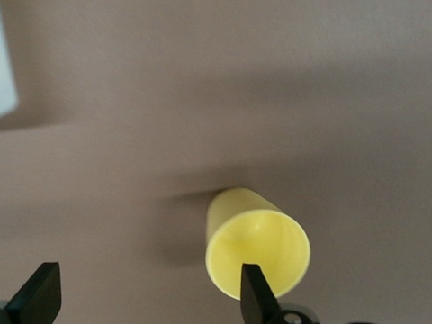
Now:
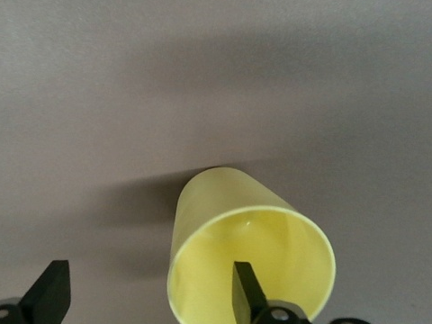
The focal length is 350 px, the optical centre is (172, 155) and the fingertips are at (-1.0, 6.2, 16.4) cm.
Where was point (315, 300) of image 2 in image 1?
[290, 281]
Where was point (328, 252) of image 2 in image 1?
[306, 246]
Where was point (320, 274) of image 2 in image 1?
[298, 262]
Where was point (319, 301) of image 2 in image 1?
[292, 281]
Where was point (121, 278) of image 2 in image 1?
[163, 267]
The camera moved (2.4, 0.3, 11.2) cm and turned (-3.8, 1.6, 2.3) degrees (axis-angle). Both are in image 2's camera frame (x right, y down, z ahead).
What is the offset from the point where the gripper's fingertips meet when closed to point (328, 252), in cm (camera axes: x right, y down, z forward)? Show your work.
Match in image 1: (306, 246)
Lens distortion: small
Corrected for the turn = (306, 246) rotated by (3.8, -1.6, -2.3) degrees = (296, 216)
Disparity in y = 216 - 252 = -36 px
Pixels from centre = 216 - 155 = 61 px
Depth = (focal length · move down - pixels from centre · move ahead) / disparity = (350 · 0.3 - 61 · 11.2) / (-36) = (105 - 683.2) / (-36) = -578.2 / (-36) = 16.1 cm
Right of the camera = (x - centre x) · depth / focal length = (328 - 172) · 16.1 / 350 = 7.2 cm
Down from the camera = (y - centre y) · depth / focal length = (252 - 155) · 16.1 / 350 = 4.5 cm
From the fingertips = (right, down, depth) - fingertips = (7.2, 4.5, 16.1) - (-1.0, 6.2, 16.4) = (8.2, -1.7, -0.3) cm
Between the fingers? no
